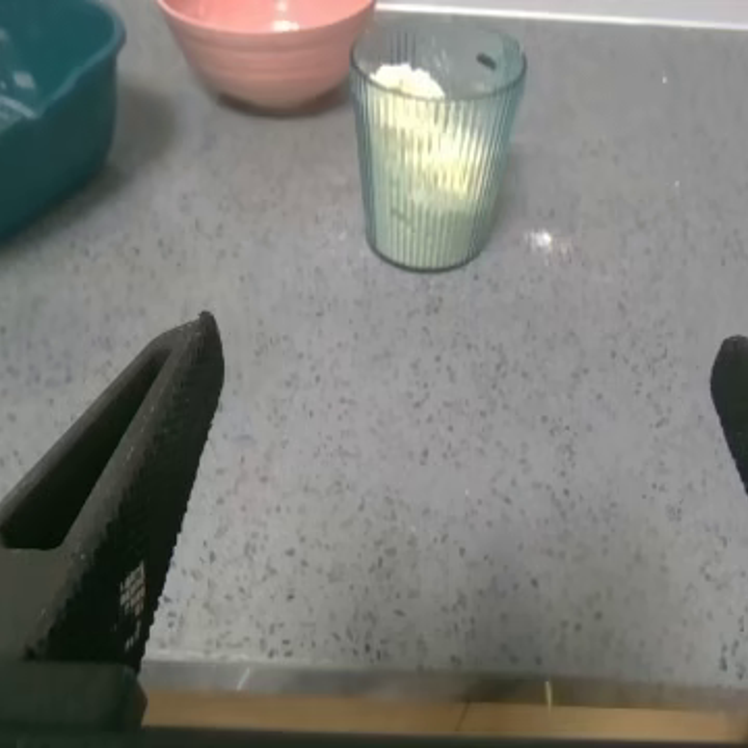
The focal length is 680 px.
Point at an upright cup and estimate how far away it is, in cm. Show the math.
Position in the image: (437, 144)
Endpoints: (358, 145), (510, 145)
Size in pixels = 510 − 358 = 152 px
Physical size ≈ 7.7 cm
Distance = focal length × physical size ÷ size in pixels = 680 × 7.7 ÷ 152 = 34.4 cm
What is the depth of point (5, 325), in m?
0.348
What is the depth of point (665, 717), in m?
0.242
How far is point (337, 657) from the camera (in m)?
0.250
